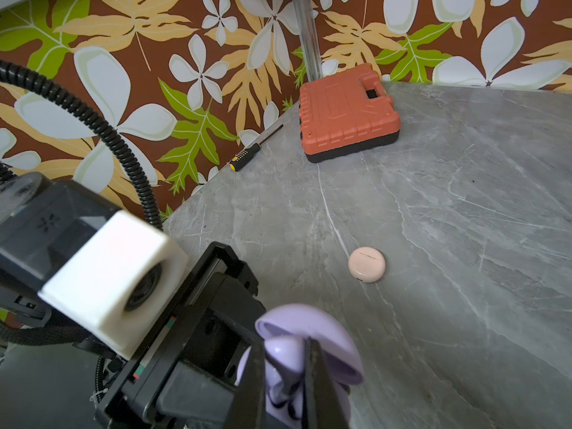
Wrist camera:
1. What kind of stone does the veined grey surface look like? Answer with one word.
Marble
2. From the camera, how far is the spot at (283, 356)?
Maybe 0.085 m.
3. So is the spot at (216, 247) further from the camera than 0.21 m, would you say? Return a boolean.
false
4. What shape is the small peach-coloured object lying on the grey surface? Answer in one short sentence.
It is round, like a disc.
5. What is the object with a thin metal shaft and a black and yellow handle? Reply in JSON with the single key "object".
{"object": "screwdriver"}
